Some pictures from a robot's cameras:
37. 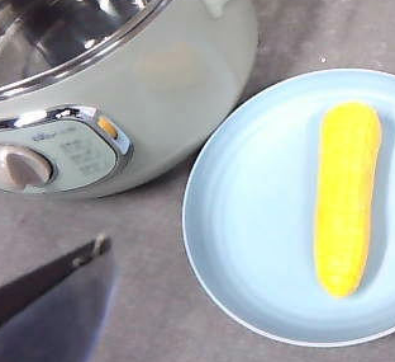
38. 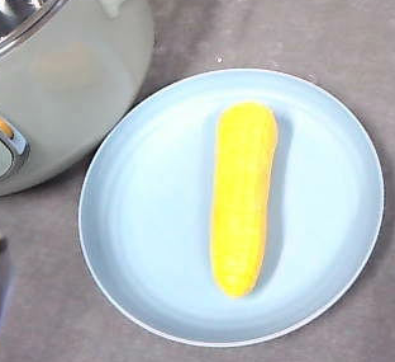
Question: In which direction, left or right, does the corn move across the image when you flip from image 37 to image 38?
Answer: left

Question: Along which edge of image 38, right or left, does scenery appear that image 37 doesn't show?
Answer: right

